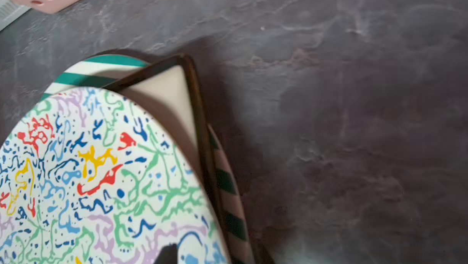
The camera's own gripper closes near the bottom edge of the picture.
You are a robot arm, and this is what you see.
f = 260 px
I can touch the square dish near (163, 90) with my fingertips by moving 2.7 cm left, 3.4 cm up and 7.1 cm forward.
I can touch the striped dish near (99, 64) with my fingertips by moving 8.8 cm left, 2.9 cm up and 13.4 cm forward.
